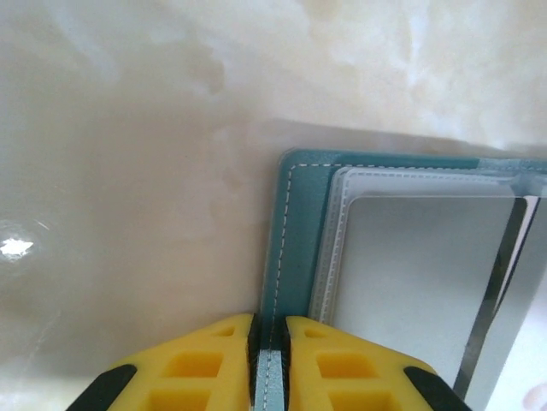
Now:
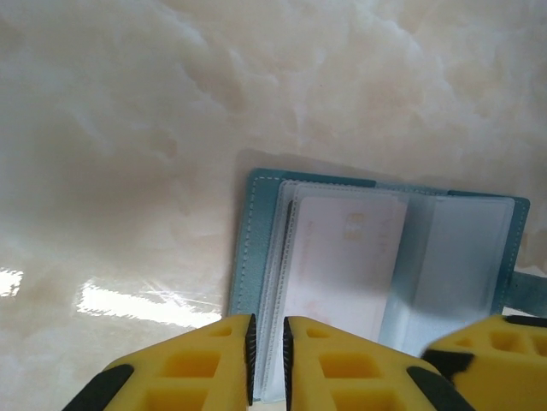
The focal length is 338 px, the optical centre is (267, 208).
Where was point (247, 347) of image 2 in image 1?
on the gripper
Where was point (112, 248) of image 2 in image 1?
[120, 238]
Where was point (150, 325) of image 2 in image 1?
hidden
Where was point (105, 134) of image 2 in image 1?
[106, 47]
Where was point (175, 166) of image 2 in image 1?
[221, 108]
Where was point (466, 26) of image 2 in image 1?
out of view
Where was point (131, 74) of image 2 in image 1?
out of view
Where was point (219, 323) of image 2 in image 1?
on the gripper
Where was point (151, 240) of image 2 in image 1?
[181, 226]
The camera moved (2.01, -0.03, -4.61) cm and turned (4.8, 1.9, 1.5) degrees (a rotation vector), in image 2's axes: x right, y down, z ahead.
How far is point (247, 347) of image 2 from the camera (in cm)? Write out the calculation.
In image 1: it moves with the camera, so can't triangulate
Depth by eye ≈ 8.0 cm
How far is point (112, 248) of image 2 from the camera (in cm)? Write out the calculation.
In image 1: (120, 238)
Lens distortion: small
Corrected for the turn = (120, 238) rotated by (-4.8, -1.9, -1.5) degrees = (106, 272)
Parallax in y = 272 - 248 = 24 px
Pixels from centre = 272 - 208 = 64 px
Depth = (focal length * move down - pixels from centre * move ahead) / parallax = (338 * (-0.03) - 64 * (-4.61)) / 24 = (-10.14 - (-295.04)) / 24 = 284.9 / 24 = 11.9 cm
